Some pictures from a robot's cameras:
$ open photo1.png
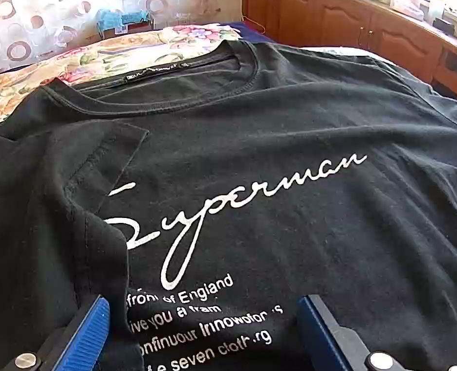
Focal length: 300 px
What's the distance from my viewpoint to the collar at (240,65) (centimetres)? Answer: 27.4 cm
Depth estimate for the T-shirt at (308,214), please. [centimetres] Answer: 14.9 cm
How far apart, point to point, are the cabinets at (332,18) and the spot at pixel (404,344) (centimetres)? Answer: 158.9 cm
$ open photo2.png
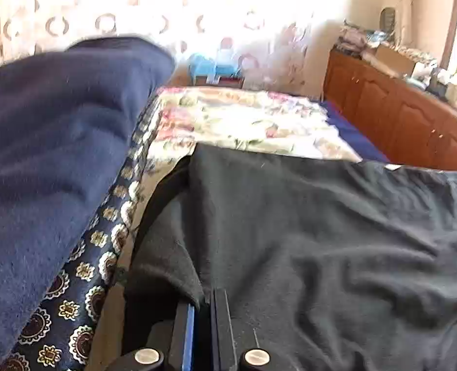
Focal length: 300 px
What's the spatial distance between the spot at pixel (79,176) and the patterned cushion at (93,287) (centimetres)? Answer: 4.7 cm
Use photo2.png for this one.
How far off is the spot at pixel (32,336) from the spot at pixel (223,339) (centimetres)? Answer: 6.7 cm
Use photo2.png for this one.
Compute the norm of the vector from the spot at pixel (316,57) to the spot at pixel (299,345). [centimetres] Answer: 219.7 cm
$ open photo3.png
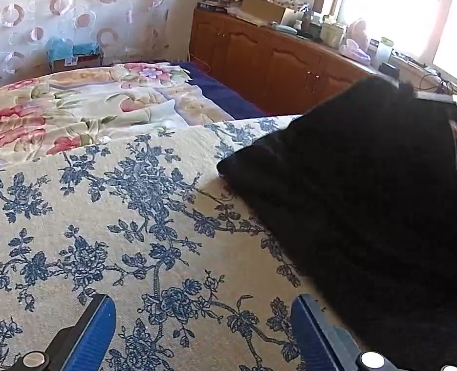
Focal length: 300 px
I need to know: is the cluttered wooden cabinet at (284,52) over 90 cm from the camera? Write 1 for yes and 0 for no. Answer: 1
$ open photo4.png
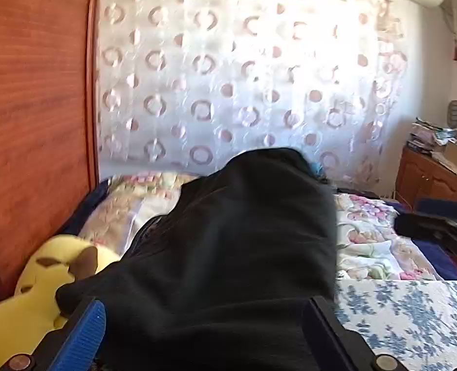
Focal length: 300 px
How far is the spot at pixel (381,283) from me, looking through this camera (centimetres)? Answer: 37.2 cm
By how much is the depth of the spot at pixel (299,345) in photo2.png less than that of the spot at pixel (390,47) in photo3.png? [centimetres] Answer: 117.0 cm
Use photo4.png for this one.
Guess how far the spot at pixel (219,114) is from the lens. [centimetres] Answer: 195.9 cm
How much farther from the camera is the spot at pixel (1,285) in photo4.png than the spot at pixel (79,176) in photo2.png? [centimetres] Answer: 42.4 cm
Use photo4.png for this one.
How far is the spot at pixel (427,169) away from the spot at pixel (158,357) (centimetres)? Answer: 214.7 cm
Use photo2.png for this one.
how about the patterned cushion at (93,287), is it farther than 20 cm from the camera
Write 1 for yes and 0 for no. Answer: 0
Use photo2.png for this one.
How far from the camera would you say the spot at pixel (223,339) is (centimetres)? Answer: 8.1 cm
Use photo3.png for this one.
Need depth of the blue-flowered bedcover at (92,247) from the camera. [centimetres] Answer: 16.7 cm
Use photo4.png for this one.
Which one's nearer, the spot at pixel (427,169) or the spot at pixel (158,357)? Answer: the spot at pixel (158,357)
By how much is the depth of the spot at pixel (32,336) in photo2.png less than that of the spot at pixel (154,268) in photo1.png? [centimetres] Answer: 4.5 cm
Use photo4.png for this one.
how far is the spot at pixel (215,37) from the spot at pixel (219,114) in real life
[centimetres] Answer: 52.1 cm
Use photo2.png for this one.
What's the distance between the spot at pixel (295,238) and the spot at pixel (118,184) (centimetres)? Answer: 12.8 cm
